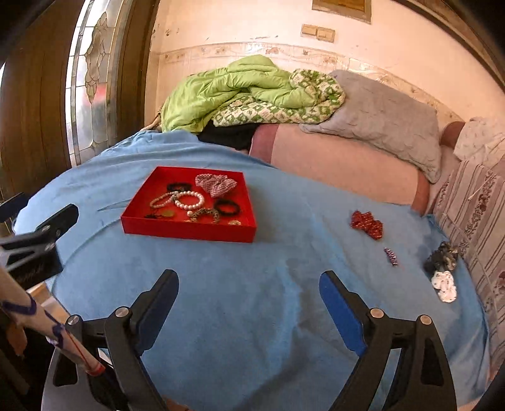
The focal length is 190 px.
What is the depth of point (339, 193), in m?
0.594
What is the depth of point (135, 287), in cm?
21.6
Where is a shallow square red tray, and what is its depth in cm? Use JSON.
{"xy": [189, 229], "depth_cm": 30.6}
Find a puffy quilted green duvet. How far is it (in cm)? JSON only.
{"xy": [227, 88], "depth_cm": 69.8}
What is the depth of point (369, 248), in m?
0.367
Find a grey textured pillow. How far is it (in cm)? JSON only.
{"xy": [385, 120], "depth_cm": 55.6}
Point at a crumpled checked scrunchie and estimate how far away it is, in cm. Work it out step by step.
Location: (215, 184)
Edge pixels: (195, 184), (234, 188)
Span in the image = sqrt((234 - 195)**2 + (188 - 184)**2) = 39 px
Real span ~ 9.1 cm
Distance = focal length * real span / span in the image = 190 * 9.1 / 39 = 44.3 cm
